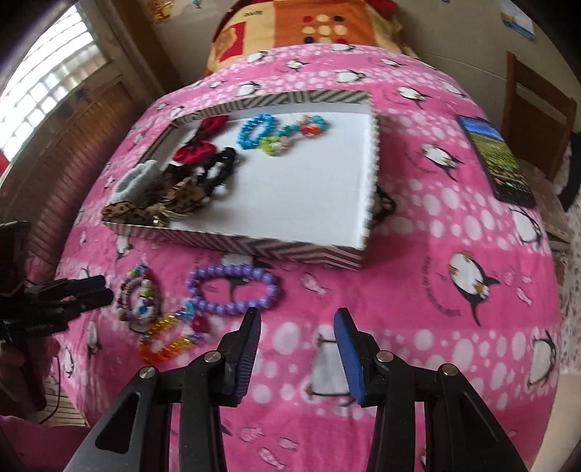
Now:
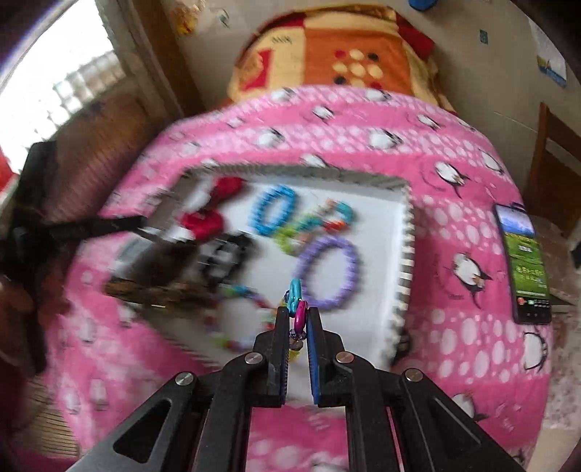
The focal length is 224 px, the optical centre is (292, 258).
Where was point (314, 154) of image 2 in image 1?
hidden
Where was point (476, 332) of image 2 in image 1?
[458, 199]
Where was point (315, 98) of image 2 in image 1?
[286, 55]
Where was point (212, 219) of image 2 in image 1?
[202, 147]
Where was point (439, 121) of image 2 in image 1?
[401, 62]
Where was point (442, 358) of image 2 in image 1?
[430, 218]
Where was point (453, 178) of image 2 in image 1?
[414, 96]
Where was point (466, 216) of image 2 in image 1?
[430, 121]
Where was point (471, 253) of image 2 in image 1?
[439, 145]
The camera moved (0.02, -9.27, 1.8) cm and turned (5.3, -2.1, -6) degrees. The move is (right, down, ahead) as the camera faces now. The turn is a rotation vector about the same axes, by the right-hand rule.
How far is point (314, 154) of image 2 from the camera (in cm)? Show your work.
Match in image 1: hidden, so can't triangulate
Depth ≈ 31.1 cm
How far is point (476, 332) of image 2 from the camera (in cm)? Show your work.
Match in image 1: (458, 199)
Lens distortion: too large to triangulate
Depth ≈ 14.8 cm
